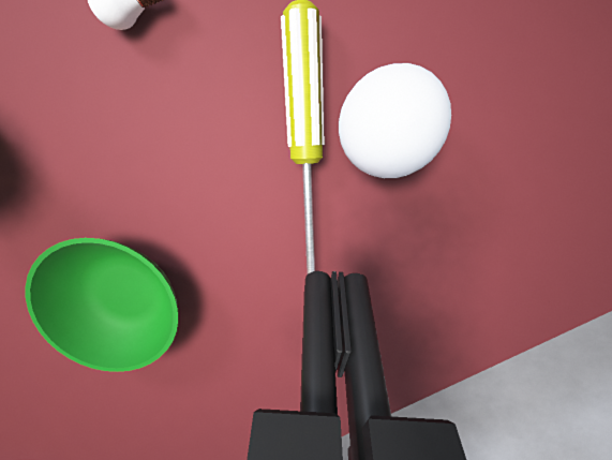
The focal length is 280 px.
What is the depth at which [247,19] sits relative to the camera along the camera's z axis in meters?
0.157

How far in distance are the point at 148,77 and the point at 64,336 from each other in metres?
0.176

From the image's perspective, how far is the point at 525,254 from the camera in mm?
198

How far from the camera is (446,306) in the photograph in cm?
20.8

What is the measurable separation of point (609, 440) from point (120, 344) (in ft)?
1.927

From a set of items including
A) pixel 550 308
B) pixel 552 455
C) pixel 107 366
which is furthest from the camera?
pixel 552 455

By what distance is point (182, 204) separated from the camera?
0.183 meters

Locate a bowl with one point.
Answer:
(102, 303)

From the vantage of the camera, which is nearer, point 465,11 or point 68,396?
point 465,11

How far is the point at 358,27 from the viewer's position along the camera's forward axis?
16.0cm

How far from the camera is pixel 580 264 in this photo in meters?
0.201

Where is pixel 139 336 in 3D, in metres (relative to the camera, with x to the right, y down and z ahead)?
(-0.121, 0.076, 0.197)

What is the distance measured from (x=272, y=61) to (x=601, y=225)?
0.238 m

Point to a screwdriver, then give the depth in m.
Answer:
(303, 99), 0.150 m

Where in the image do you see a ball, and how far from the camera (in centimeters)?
(394, 120), 12.2 centimeters

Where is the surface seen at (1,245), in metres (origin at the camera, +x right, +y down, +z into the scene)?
(-0.212, 0.011, 0.188)

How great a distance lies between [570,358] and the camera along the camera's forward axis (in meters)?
0.477

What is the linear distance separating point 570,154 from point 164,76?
25.2cm

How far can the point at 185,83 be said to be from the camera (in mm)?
165

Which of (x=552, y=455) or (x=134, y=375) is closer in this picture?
(x=134, y=375)
